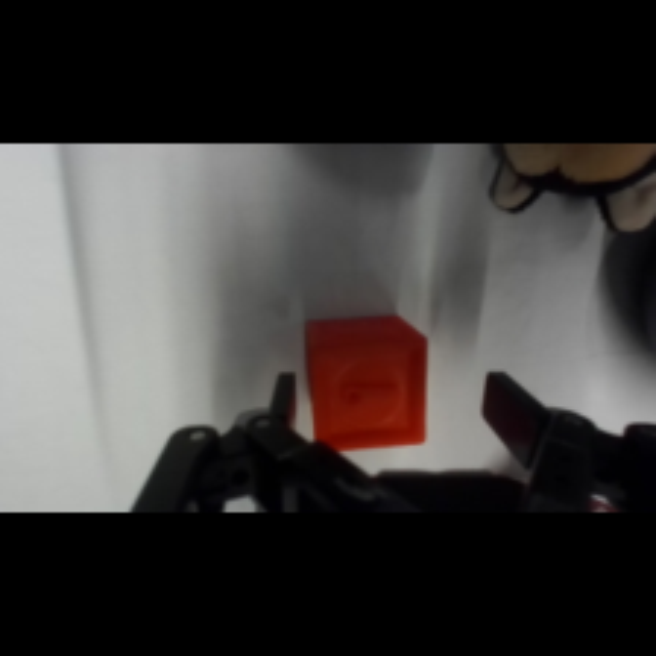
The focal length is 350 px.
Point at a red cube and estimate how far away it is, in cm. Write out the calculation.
Pixel: (367, 382)
Endpoints: (308, 383), (423, 383)
Size in the image = 423 - 308 = 115 px
Actual size ≈ 5.4 cm
Distance = focal length * actual size / size in the image = 350 * 5.4 / 115 = 16.4 cm
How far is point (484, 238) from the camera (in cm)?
20.0
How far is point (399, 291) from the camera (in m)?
0.205
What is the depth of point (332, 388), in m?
0.164
